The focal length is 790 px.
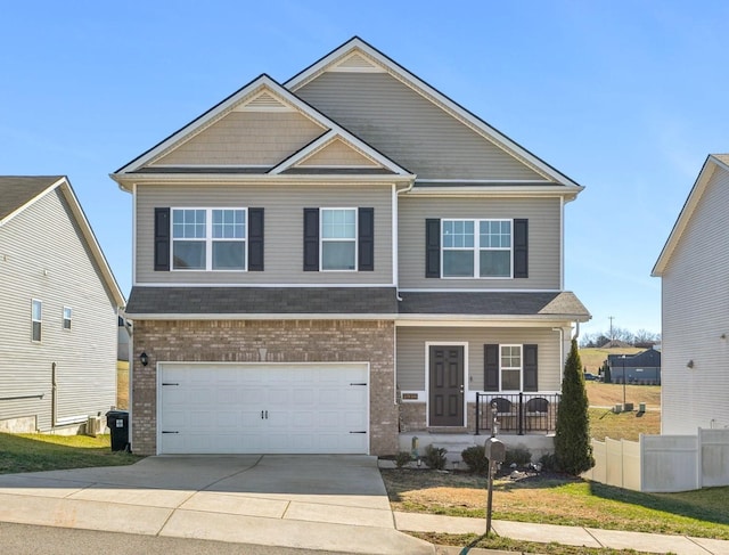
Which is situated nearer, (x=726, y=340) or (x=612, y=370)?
(x=726, y=340)

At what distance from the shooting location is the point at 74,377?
26.8m

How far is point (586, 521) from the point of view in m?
11.8

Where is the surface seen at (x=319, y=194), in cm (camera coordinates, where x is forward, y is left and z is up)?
(1817, 103, 190)

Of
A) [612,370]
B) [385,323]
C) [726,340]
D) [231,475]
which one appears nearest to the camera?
[231,475]

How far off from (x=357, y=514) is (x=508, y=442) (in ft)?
23.4

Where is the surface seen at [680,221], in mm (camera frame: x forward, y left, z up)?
(23969, -9531, 1683)

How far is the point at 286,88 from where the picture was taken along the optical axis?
19828 mm

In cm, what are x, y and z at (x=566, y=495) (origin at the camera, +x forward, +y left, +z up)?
(1460, -371, -400)

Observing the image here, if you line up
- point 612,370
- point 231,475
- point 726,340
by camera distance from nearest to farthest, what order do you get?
point 231,475
point 726,340
point 612,370

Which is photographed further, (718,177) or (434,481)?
(718,177)

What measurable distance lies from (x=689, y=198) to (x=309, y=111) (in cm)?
1193

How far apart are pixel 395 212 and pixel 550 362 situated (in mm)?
5537

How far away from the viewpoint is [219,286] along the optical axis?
59.0ft

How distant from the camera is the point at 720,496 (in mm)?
16250

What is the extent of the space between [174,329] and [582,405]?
9.11m

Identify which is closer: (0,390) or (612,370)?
(0,390)

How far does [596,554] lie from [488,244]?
1085 centimetres

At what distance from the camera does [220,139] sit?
18375 mm

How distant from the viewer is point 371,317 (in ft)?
57.2

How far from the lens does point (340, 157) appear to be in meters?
18.2

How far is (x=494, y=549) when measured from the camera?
9766 mm

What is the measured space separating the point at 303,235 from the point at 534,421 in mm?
7168
